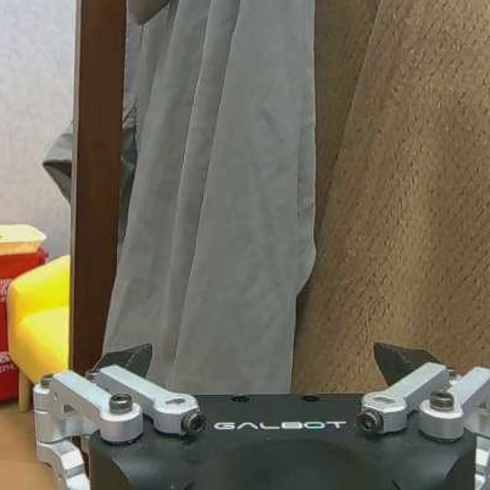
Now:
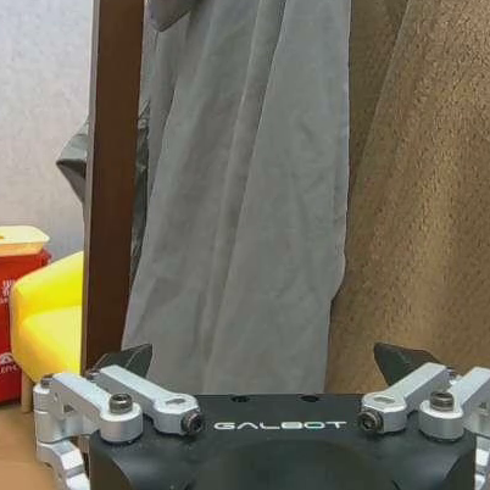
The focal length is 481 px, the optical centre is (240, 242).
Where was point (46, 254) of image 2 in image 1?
[44, 252]
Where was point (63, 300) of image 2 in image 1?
[60, 299]
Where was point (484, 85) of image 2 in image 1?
[463, 72]
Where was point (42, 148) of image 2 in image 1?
[39, 147]
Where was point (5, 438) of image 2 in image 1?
[3, 437]
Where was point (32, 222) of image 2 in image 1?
[29, 221]
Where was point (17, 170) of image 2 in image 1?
[15, 168]
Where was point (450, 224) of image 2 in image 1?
[429, 218]
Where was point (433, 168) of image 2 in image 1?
[411, 160]
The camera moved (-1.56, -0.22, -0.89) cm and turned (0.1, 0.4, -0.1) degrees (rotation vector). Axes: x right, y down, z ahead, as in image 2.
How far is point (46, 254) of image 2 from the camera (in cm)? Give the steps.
In image 1: (44, 252)
Lens distortion: small
With the camera's turn undone = (44, 252) rotated by (-0.1, -0.4, 0.1) degrees = (40, 253)
Disparity in x = 40 - 46 = -6 px, too small to triangulate
Depth by eye ≈ 147.7 cm
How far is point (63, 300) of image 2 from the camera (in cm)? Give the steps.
In image 1: (60, 299)
Lens distortion: small
With the camera's turn undone = (60, 299) rotated by (-0.1, -0.4, 0.1) degrees = (56, 300)
Disparity in x = 56 - 63 = -7 px, too small to triangulate
Depth by eye ≈ 145.9 cm
